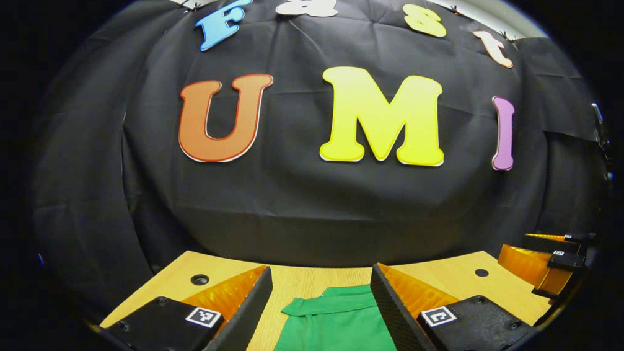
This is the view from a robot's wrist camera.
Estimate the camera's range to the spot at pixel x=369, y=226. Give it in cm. The camera is 48.4 centimetres from the spot at pixel x=369, y=226.
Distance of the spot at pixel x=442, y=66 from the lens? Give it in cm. That's 43.1 centimetres.
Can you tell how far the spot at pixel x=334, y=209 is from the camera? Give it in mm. I'd estimate 484 millimetres.
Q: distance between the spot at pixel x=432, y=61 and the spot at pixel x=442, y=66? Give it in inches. I get 1.4 inches.
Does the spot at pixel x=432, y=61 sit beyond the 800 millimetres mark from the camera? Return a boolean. false
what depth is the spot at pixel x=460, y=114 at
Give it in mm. Roughly 441 millimetres from the viewpoint.
